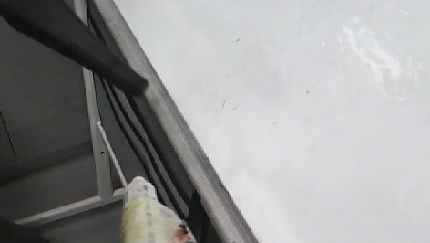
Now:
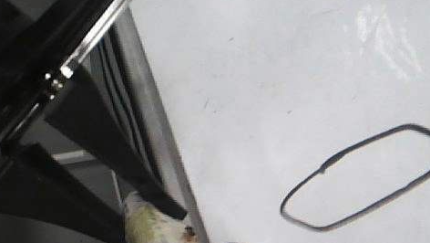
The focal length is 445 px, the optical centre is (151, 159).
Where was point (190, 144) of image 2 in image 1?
[215, 144]
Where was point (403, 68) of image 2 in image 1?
[409, 29]
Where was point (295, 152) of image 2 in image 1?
[321, 127]
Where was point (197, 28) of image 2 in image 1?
[203, 38]
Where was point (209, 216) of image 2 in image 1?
[247, 207]
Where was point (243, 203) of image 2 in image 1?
[278, 187]
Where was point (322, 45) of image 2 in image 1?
[327, 25]
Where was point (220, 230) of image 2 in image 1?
[259, 218]
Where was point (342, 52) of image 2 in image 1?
[348, 27]
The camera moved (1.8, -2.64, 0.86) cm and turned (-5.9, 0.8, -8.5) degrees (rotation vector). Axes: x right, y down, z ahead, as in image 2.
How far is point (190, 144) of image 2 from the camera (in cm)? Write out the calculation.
Match in image 1: (215, 144)
Lens distortion: small
Without the rotation = (215, 144) rotated by (5.9, -0.8, 8.5) degrees = (214, 107)
Shift in y = 107 - 144 = -37 px
Pixels from centre = 107 - 159 = -52 px
Depth = (focal length × move down - pixels from centre × move ahead) / shift = (445 × (-2.64) - (-52) × 0.86) / (-37) = (-1174.8 - (-44.72)) / (-37) = -1130.08 / (-37) = 30.5 cm
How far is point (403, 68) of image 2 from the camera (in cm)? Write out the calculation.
Match in image 1: (409, 29)
Lens distortion: small
Without the rotation = (409, 29) rotated by (5.9, -0.8, 8.5) degrees = (429, 20)
Shift in y = 20 - 68 = -48 px
Pixels from centre = 20 - 159 = -139 px
Depth = (focal length × move down - pixels from centre × move ahead) / shift = (445 × (-2.64) - (-139) × 0.86) / (-48) = (-1174.8 - (-119.54)) / (-48) = -1055.26 / (-48) = 22.0 cm
